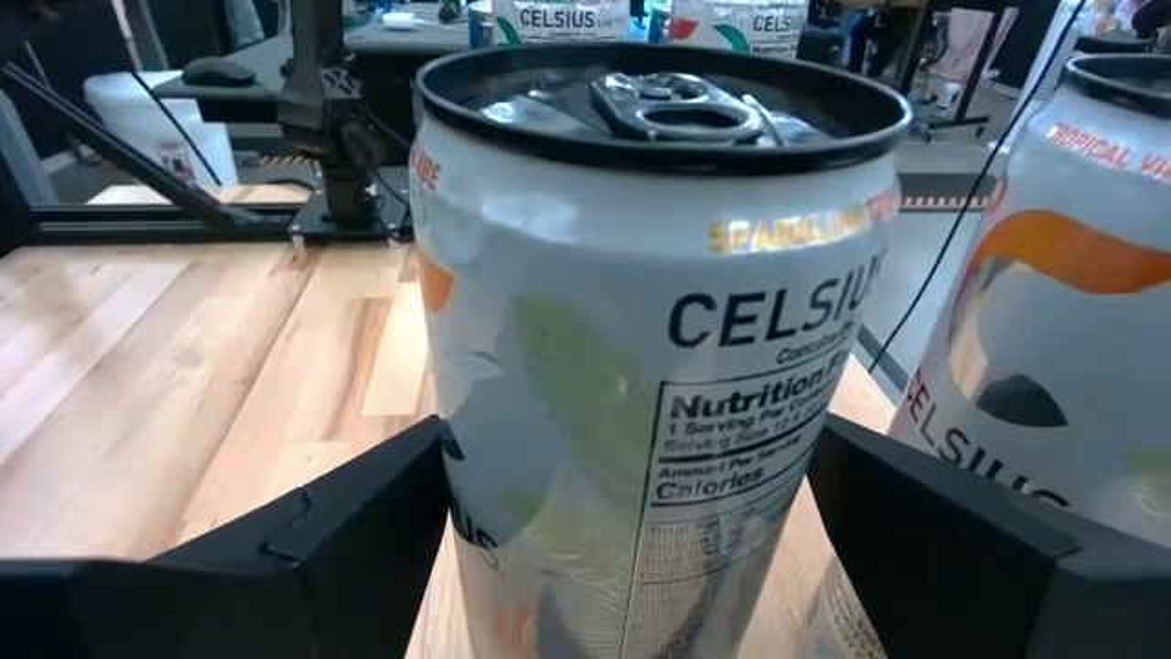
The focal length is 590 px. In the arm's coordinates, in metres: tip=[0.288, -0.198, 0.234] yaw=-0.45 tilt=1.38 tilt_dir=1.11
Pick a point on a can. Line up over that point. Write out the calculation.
Can: pixel (652, 213)
Spot straight below the gripper: (636, 434)
Gap right in the image ≈ -0.008 m (measured parallel to the ground, though from here the point appears right of the landing spot)
Gap up in the image ≈ -0.030 m (measured parallel to the ground, though from here the point appears above the landing spot)
Image right, in the arm's axes = (cos(yaw), sin(yaw)) = (cos(-0.45), sin(-0.45)) = (0.900, -0.435)
Image up, in the arm's axes = (-sin(yaw), cos(yaw)) = (0.435, 0.900)
Move = gap right × image right + gap up × image up = -0.008 × (0.900, -0.435) + (-0.030) × (0.435, 0.900) = (-0.020, -0.024) m
Goal = tip + move = (0.288, -0.198) + (-0.020, -0.024) = (0.268, -0.222) m
Length of the move = √((-0.020)² + (-0.024)²) = 0.031 m
Already lined up (within 0.02 m)? 0.031 ≥ 0.02, so no
